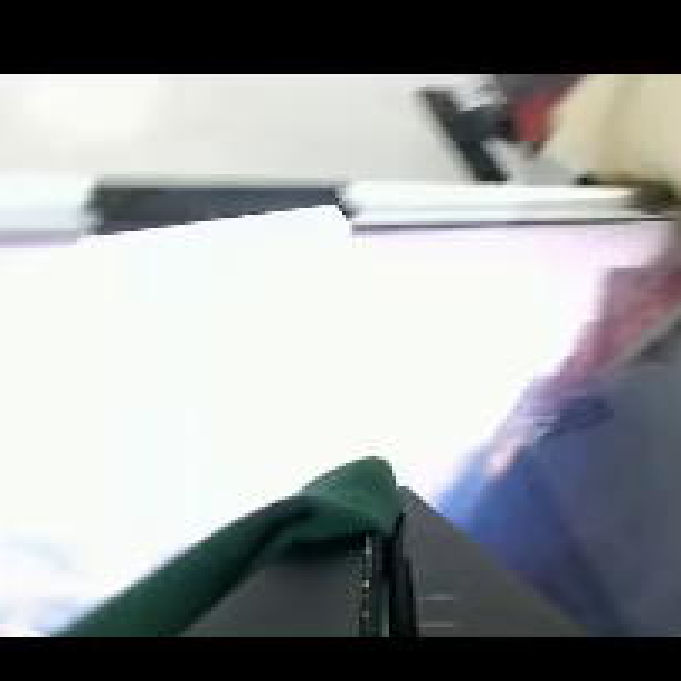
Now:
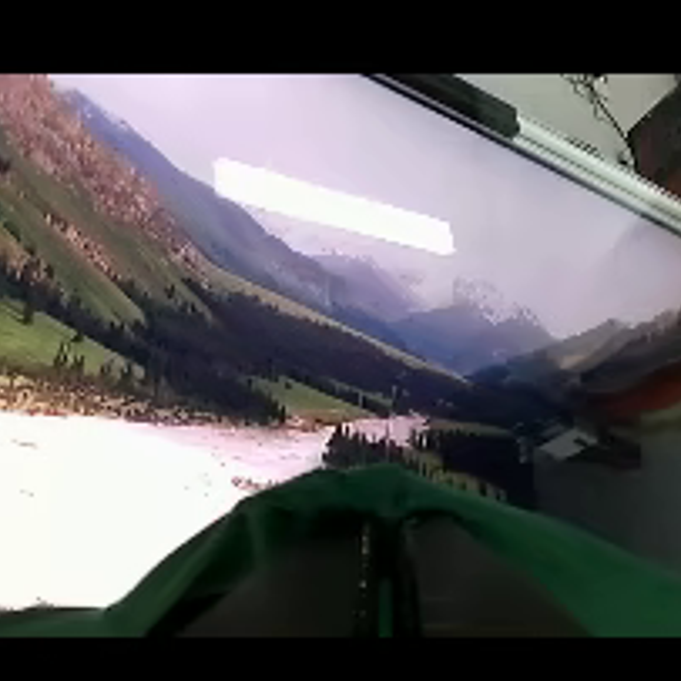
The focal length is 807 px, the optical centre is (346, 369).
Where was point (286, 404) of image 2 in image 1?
out of view
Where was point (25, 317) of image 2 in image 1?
out of view
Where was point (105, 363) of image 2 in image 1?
out of view
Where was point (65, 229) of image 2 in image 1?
out of view
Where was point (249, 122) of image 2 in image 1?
[58, 397]
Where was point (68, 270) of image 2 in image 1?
out of view
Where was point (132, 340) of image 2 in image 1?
out of view
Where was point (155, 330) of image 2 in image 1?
out of view
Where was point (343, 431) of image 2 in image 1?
out of view
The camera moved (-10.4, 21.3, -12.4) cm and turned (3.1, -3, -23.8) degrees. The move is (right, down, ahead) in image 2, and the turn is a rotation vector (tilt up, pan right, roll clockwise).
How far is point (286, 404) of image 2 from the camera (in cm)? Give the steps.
Same point in image 1: out of view, so can't triangulate
Depth by eye ≈ 66.6 cm
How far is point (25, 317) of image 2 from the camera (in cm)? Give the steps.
Same point in image 1: out of view, so can't triangulate
Depth by eye ≈ 57.5 cm
